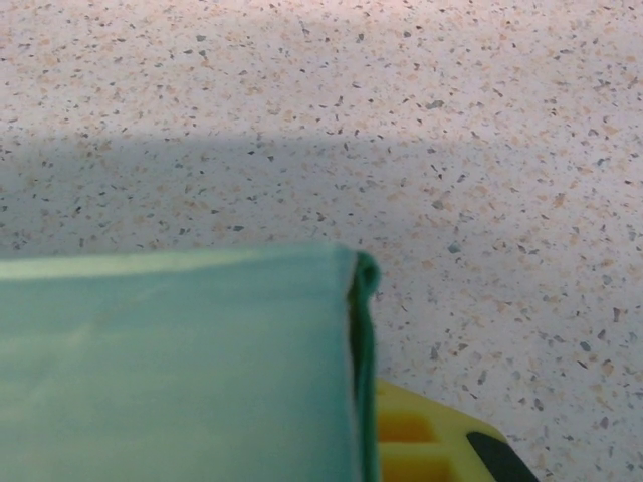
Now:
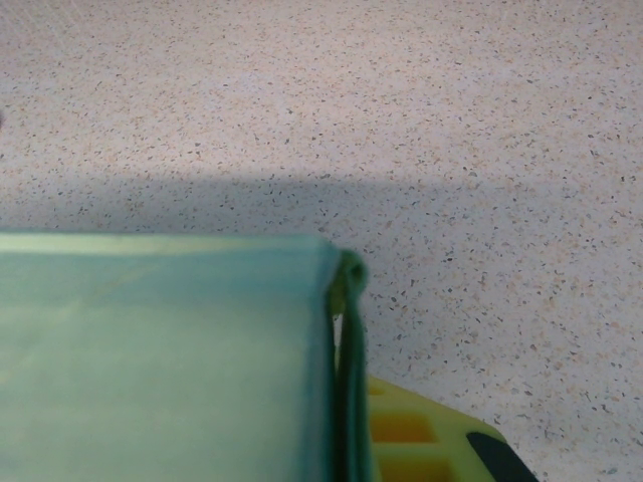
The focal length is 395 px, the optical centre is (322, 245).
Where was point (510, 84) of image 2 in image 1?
out of view
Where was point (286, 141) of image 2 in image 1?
[359, 37]
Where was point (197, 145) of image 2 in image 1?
[200, 39]
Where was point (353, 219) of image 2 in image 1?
[493, 187]
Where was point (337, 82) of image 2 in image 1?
out of view
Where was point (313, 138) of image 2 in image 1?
[407, 33]
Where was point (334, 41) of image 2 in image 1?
out of view
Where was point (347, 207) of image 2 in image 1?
[480, 164]
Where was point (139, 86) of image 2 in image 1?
out of view
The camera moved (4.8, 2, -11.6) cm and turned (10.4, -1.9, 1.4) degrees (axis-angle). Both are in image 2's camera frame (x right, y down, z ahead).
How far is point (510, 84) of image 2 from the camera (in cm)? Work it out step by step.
Match in image 1: out of view, so can't triangulate
Depth ≈ 30.7 cm
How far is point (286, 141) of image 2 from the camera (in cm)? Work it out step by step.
Match in image 1: (359, 37)
Lens distortion: small
With the camera's turn undone = (359, 37) rotated by (-10.4, 1.9, -1.4) degrees = (365, 120)
Disparity in x = 365 - 286 = 79 px
Pixels from centre = 365 - 322 = 43 px
Depth = (focal length · move right - pixels from centre · move ahead) / disparity = (395 · 4.8 - 43 · (-11.6)) / 79 = (1896 - (-498.8)) / 79 = 2394.8 / 79 = 30.3 cm
